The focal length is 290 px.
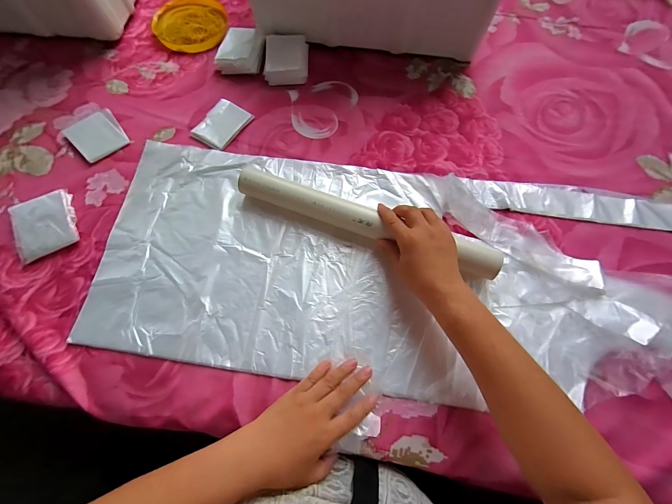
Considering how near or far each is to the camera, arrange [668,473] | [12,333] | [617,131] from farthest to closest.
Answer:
1. [617,131]
2. [12,333]
3. [668,473]

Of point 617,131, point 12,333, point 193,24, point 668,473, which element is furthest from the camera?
point 193,24

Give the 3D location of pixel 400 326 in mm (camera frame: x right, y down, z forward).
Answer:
(81, 95, 369)

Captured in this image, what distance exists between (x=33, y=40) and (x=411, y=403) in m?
0.842

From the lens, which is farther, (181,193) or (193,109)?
(193,109)

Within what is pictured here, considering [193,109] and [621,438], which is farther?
[193,109]

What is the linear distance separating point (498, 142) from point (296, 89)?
34.6cm

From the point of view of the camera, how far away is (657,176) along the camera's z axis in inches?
17.30

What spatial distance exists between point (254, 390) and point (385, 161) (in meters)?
0.363

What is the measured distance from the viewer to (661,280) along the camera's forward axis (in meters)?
0.336

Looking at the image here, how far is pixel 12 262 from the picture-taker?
39.9cm

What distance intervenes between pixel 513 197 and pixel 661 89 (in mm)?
353

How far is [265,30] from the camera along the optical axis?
1.652 feet

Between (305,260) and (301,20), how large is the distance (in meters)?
0.407

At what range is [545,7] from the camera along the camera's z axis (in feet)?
1.853

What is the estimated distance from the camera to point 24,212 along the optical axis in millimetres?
401

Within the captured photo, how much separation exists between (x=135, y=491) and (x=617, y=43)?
0.945 meters

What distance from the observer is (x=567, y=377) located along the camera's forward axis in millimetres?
340

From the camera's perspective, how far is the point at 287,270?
0.394m

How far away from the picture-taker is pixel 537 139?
0.466 metres

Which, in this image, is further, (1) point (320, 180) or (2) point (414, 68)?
(2) point (414, 68)

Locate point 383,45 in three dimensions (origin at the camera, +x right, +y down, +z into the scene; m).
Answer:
(0.084, -0.361, 0.511)

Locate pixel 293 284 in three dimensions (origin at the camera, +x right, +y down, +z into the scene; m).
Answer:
(-0.056, 0.043, 0.387)
